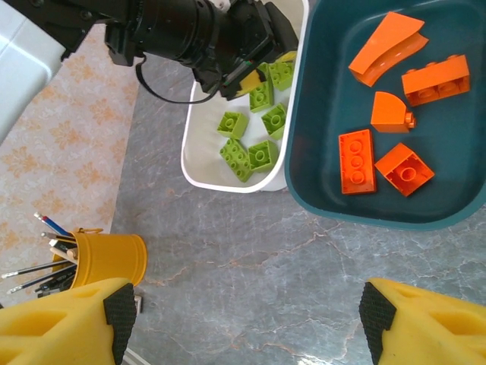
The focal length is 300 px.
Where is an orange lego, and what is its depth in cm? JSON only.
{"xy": [396, 39], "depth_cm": 28.0}
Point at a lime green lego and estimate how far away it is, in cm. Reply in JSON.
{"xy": [233, 152], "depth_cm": 40.8}
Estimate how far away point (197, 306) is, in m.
0.42
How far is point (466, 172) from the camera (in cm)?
25.2
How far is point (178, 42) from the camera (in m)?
0.24
